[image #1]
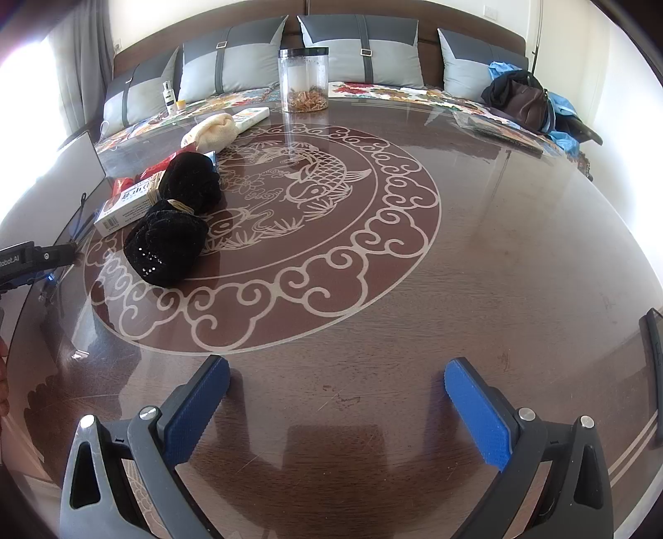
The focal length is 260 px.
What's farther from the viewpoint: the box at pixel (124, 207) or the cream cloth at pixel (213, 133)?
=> cream cloth
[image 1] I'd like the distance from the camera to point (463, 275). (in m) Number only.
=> 0.148
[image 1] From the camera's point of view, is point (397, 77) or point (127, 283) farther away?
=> point (397, 77)
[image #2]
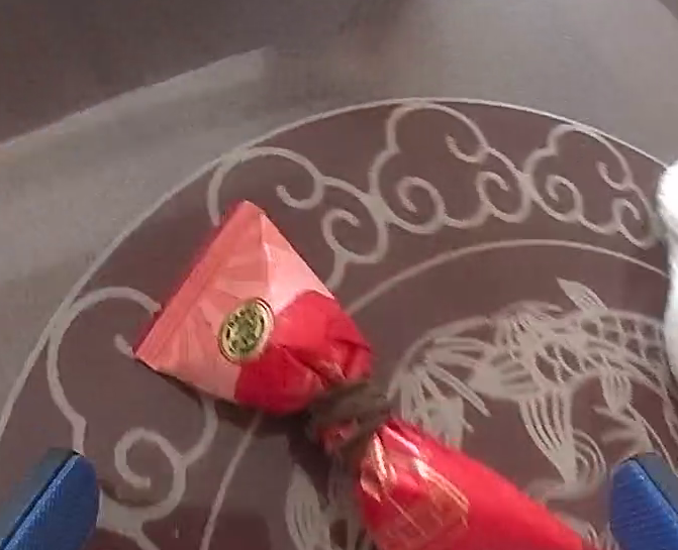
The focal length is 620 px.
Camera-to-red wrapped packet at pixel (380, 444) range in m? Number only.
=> 0.123
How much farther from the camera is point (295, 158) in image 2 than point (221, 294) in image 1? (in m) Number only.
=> 0.037
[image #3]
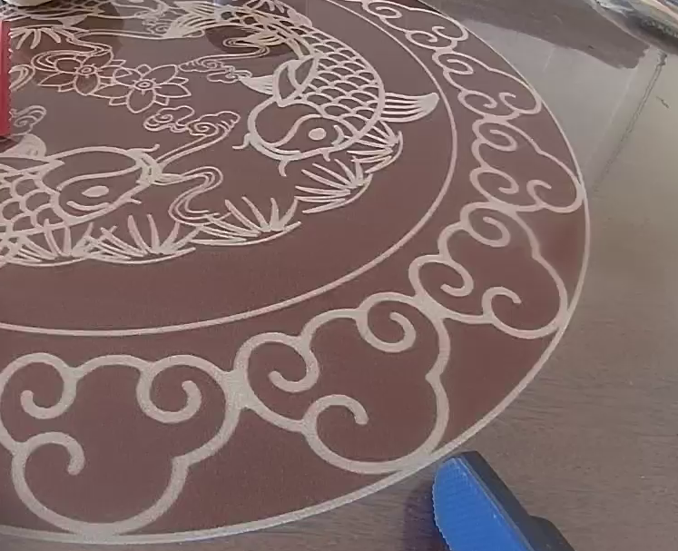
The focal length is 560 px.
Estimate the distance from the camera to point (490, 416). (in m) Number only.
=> 0.135
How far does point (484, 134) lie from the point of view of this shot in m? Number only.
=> 0.210
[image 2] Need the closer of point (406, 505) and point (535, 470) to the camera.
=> point (406, 505)
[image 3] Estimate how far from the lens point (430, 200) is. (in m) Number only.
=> 0.178
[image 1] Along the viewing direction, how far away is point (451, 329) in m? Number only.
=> 0.127
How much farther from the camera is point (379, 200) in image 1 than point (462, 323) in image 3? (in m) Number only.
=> 0.041
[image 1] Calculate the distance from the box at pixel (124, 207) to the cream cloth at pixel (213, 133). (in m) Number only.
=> 0.125
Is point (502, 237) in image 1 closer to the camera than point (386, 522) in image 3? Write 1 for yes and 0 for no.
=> 0
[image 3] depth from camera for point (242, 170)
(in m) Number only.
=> 0.170
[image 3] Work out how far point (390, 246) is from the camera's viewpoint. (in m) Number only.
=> 0.162
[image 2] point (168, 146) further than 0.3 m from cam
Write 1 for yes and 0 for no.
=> 0
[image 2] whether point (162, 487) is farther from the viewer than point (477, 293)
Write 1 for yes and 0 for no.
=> 0
